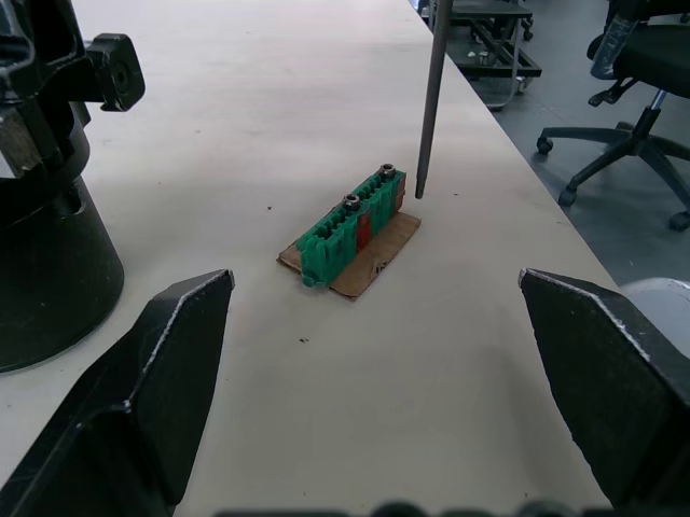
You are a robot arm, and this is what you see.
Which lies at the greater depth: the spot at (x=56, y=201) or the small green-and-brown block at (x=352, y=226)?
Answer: the small green-and-brown block at (x=352, y=226)
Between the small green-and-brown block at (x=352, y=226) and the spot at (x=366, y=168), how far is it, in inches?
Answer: 2.2 in
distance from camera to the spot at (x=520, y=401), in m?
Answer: 0.095 m
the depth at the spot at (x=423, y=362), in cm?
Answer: 10.3 cm
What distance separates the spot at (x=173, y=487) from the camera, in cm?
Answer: 6.6 cm
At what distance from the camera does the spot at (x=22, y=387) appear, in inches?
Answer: 3.8 in
